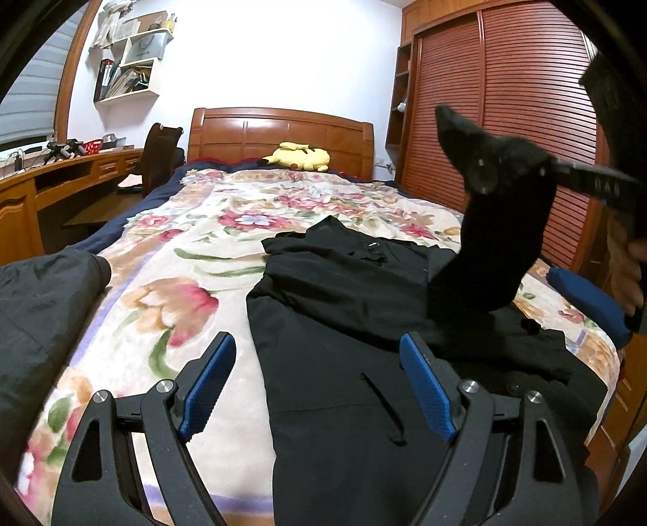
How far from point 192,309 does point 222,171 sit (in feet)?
3.894

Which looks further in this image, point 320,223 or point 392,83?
point 392,83

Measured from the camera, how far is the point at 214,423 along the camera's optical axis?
0.149 metres

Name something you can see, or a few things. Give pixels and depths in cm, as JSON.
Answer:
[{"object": "black jacket", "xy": [336, 324], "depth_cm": 26.4}, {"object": "wooden headboard", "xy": [279, 134], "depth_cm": 144.3}, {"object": "yellow plush toy", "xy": [297, 157], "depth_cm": 136.4}]

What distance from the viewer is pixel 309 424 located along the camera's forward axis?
0.501 ft

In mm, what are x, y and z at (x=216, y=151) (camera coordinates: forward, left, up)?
(1365, 640, 771)

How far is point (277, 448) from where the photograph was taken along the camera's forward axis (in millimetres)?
132

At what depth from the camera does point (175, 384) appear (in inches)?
2.65

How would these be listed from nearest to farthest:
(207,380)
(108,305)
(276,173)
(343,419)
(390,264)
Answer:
(207,380) < (343,419) < (108,305) < (390,264) < (276,173)

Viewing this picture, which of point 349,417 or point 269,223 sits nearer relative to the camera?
point 349,417

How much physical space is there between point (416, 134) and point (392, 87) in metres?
0.599

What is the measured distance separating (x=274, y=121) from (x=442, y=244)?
1364 mm

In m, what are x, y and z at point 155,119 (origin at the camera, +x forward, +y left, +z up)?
(1.209, 1.111, 1.054)

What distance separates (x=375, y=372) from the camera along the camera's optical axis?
212mm

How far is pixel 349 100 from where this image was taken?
1487 millimetres

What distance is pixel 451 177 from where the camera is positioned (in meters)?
1.073

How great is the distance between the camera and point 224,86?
1.248 meters

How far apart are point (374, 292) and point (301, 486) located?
248mm
